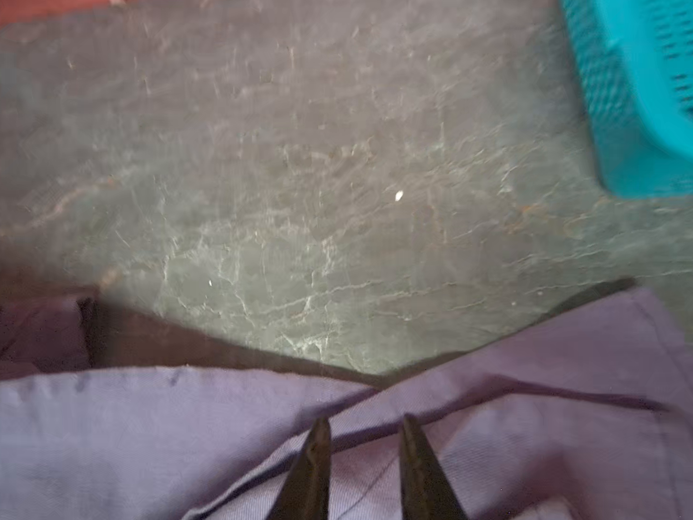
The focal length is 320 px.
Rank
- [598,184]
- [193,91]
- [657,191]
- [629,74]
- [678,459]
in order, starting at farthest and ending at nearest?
[193,91] > [598,184] > [657,191] > [678,459] > [629,74]

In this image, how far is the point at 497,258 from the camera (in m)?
0.221

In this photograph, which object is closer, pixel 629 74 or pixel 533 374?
pixel 629 74

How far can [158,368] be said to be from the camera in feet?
0.853

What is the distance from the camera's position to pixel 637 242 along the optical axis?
20.2 centimetres

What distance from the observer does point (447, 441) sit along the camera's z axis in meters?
0.171

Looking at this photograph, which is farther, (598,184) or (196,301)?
(196,301)

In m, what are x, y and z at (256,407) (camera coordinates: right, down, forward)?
(-0.064, 0.099, 0.234)

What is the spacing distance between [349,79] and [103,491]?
35.9 centimetres

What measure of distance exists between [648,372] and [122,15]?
62.6 centimetres

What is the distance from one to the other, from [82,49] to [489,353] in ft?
1.848

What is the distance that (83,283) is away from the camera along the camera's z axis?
307 mm

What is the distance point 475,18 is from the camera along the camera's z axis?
28.1cm

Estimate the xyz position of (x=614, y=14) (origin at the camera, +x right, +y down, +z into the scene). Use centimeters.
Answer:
(12.2, -10.4, 13.8)

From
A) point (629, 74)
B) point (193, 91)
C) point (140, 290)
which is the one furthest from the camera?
point (193, 91)

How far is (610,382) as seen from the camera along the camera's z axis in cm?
18.6

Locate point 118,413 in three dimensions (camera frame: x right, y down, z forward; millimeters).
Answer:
(-172, 109, 253)

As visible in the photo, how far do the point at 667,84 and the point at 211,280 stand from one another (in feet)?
0.979

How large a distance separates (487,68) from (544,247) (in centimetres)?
15.3

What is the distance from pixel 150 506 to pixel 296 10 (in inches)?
16.84

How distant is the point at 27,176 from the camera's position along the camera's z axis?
1.212ft

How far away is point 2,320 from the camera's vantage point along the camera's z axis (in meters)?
0.294

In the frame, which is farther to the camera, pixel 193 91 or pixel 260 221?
pixel 193 91
